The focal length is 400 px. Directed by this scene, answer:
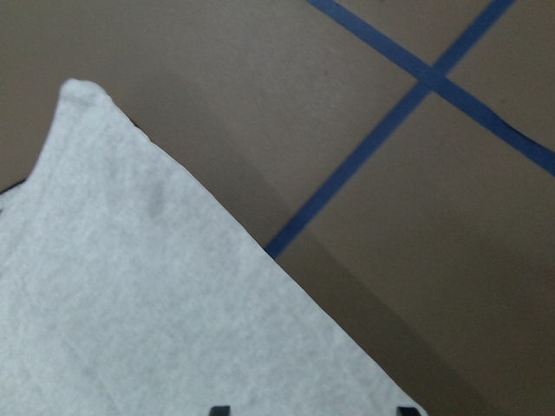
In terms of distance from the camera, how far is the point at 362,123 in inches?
9.35

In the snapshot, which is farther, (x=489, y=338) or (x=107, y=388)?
(x=107, y=388)

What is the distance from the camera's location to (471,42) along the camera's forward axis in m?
0.226

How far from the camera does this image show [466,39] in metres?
0.227

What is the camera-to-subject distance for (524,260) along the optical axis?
0.667 ft

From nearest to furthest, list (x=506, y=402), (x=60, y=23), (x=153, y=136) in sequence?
1. (x=506, y=402)
2. (x=153, y=136)
3. (x=60, y=23)

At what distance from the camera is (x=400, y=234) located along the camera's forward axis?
0.731ft

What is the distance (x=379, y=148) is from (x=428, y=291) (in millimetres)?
84

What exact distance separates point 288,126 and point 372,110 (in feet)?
0.170

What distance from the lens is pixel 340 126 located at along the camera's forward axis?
241 mm

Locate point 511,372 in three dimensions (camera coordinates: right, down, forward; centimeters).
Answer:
(11.6, 8.2, 19.8)

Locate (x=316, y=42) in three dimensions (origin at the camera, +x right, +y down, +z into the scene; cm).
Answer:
(2.4, -10.4, 25.4)

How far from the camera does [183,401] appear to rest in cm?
24.3

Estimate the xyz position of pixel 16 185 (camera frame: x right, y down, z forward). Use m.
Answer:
(-0.204, -0.017, 0.311)

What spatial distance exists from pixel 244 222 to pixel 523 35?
189 millimetres

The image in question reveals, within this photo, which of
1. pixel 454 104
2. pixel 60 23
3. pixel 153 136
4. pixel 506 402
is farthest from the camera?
pixel 60 23

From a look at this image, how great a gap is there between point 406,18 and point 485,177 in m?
0.105

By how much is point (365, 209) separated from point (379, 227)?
13 mm

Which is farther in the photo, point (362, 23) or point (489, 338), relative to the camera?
point (362, 23)

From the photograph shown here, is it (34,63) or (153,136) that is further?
(34,63)

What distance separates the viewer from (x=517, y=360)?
0.651ft

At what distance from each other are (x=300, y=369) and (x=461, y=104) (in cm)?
17.3

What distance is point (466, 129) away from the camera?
0.220m
